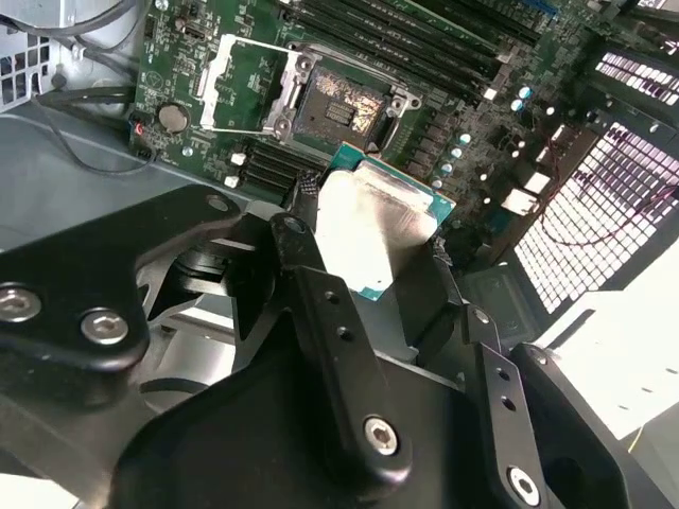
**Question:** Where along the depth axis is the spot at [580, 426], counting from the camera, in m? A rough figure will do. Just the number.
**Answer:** 0.09

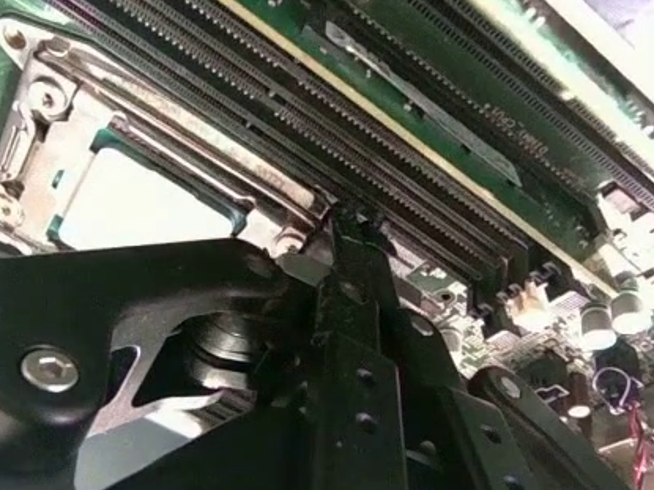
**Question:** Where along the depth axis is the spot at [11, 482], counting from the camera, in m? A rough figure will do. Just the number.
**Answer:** 0.06

